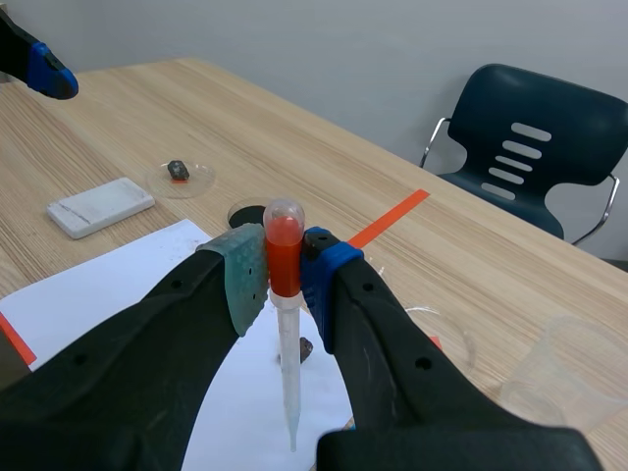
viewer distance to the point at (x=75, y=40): 111.2cm
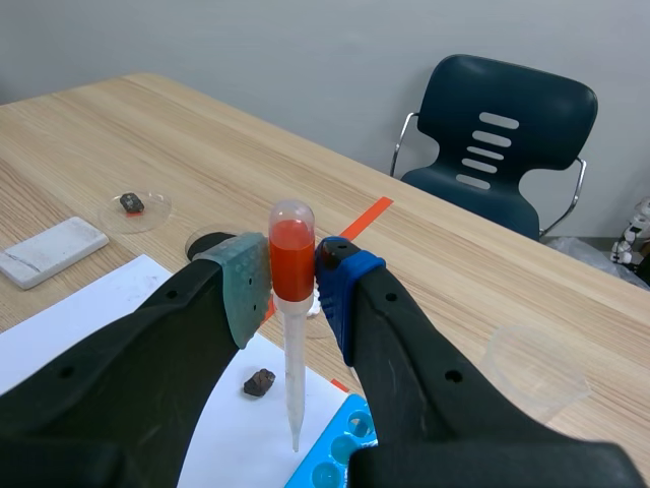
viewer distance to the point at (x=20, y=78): 110.9cm
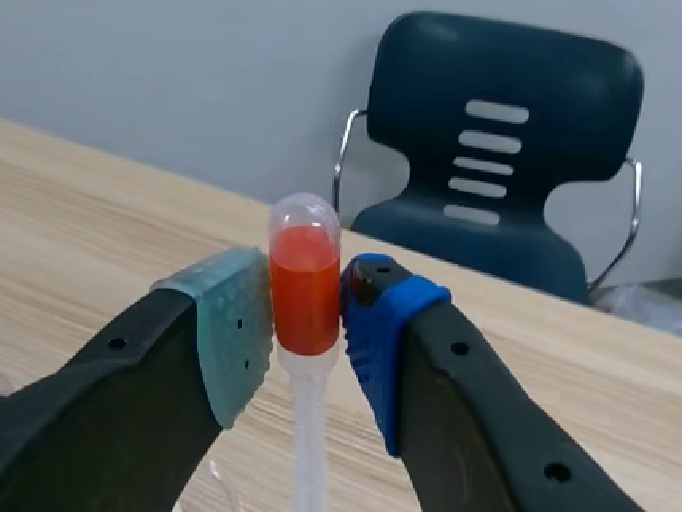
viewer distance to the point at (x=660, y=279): 168.5cm
